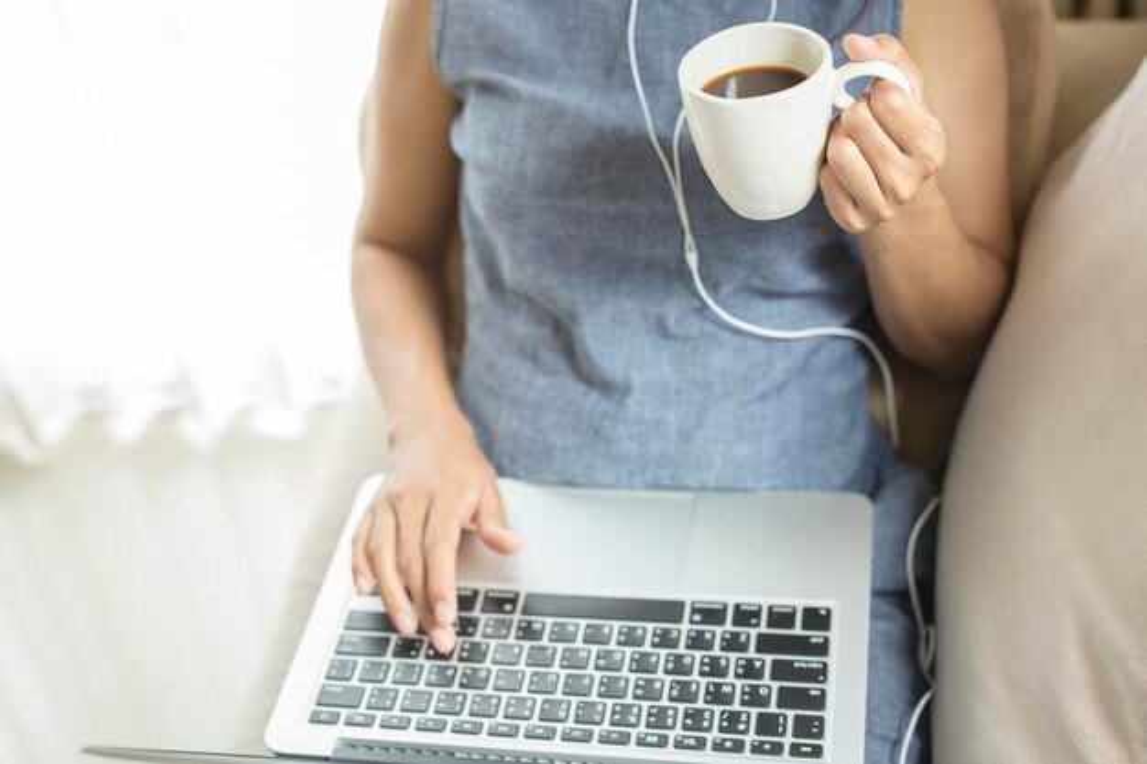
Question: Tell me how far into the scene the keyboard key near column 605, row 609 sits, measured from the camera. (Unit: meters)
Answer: About 1.240 m.

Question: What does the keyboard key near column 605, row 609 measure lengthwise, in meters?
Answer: About 0.091 m.

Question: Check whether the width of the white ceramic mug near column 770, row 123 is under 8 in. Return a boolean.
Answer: true

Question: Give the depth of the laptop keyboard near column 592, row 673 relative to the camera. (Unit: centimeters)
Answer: Depth: 121.4 cm.

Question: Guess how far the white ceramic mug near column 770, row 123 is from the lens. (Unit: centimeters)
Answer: Around 106.0 cm.

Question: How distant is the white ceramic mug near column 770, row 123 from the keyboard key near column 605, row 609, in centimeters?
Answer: Close to 32.1 cm.

